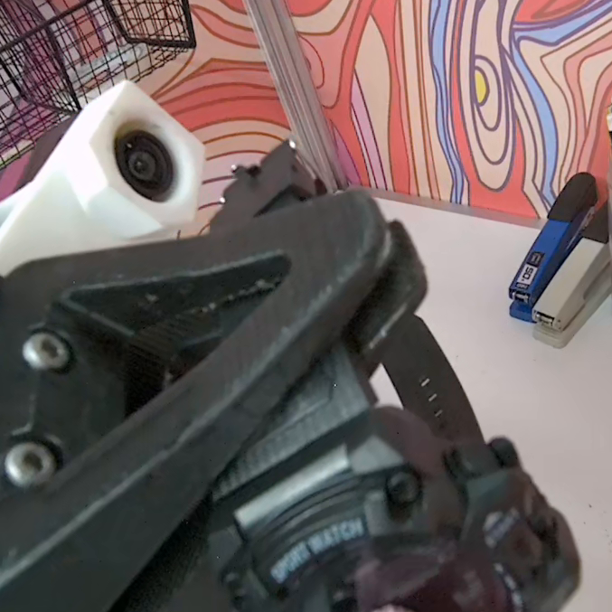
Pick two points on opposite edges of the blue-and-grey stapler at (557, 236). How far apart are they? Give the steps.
True span ≈ 15.5 cm
Edges: (515, 318), (590, 175)
Span in the image = √((590 - 515)² + (318 - 175)²) = 161 px
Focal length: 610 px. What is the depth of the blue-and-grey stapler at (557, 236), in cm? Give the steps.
Depth = focal length × true span / span in the image = 610 × 15.5 / 161 = 58.7 cm
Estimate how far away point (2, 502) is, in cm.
9.0
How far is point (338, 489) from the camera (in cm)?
9.1
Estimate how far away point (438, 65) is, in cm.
66.1
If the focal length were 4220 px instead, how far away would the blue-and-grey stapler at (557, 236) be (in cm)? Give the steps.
Depth = focal length × true span / span in the image = 4220 × 15.5 / 161 = 406.3 cm
